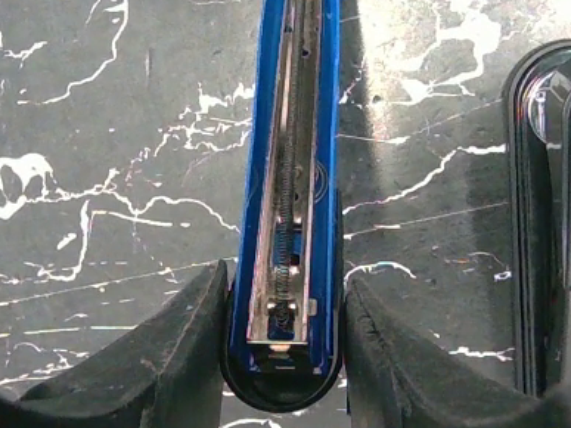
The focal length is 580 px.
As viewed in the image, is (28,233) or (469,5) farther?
(28,233)

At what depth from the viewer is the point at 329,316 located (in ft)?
0.43

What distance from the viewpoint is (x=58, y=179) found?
253mm

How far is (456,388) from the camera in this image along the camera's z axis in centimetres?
7.6

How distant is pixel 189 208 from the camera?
0.797 feet

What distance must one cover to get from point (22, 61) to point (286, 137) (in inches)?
6.32

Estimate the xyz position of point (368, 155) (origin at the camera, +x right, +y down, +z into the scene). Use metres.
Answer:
(0.032, -0.023, 0.224)

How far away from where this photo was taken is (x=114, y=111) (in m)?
0.24

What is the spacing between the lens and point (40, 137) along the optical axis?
0.824 ft

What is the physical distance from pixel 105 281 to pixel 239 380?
0.15m

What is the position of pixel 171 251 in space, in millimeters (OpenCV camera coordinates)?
(-48, 16, 248)

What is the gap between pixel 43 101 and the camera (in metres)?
0.25

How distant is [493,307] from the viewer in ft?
0.74

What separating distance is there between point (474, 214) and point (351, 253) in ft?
0.16

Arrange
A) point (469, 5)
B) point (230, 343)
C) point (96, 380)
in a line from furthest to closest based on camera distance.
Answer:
point (469, 5), point (230, 343), point (96, 380)

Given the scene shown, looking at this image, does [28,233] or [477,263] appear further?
[28,233]

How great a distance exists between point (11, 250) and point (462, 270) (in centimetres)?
19.8

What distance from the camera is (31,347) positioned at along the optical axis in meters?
0.27

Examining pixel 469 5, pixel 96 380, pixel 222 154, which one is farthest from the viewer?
pixel 222 154

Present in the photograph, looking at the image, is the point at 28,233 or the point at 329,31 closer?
the point at 329,31

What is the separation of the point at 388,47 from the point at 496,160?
0.06 m

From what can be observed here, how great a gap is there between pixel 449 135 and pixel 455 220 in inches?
1.29

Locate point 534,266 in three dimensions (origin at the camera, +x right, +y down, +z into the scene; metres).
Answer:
(0.092, 0.019, 0.211)
